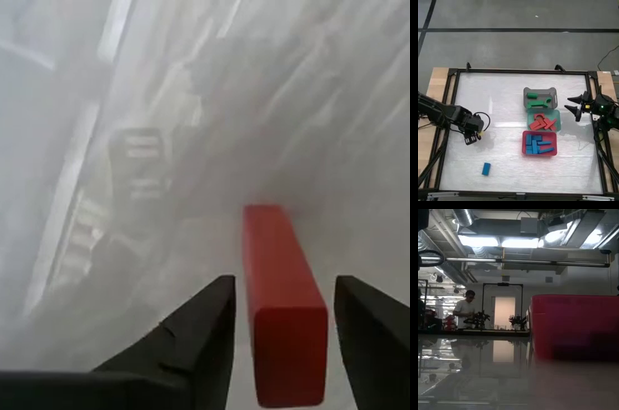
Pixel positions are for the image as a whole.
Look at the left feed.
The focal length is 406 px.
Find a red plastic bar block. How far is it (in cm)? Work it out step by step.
Location: (284, 309)
Opposite edges: (248, 308), (323, 300)
Apparent size = sqrt((323 - 248)^2 + (308 - 300)^2) = 75 px
Physical size: about 1.6 cm
Depth = focal length * physical size / apparent size = 406 * 1.6 / 75 = 8.7 cm
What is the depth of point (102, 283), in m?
0.17
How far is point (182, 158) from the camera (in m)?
0.15
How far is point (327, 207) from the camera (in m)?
0.16
